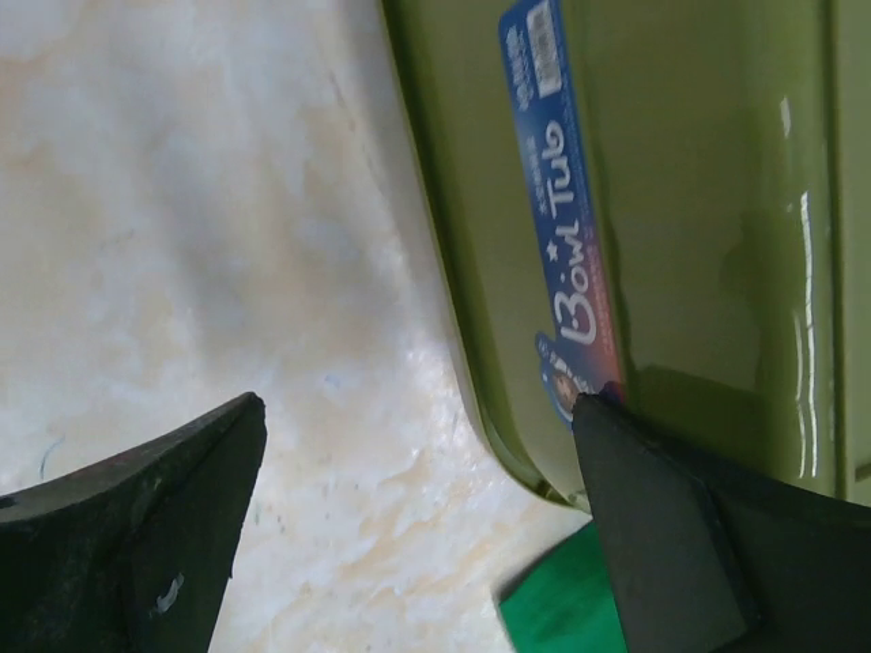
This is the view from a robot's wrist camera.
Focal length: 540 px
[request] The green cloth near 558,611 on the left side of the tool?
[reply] No
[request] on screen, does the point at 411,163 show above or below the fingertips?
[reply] Above
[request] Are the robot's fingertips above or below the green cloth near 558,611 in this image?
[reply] Above
